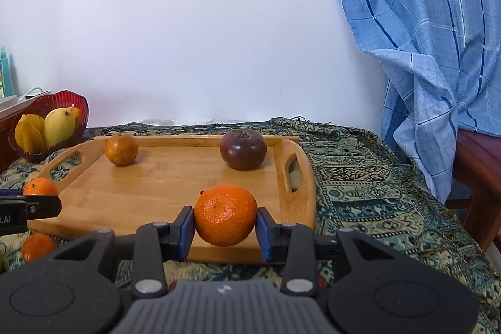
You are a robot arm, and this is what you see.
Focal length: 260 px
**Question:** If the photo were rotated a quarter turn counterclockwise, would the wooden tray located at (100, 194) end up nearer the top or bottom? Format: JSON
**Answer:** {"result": "bottom"}

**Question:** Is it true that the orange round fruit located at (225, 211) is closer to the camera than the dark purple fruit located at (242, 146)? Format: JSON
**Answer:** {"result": "yes"}

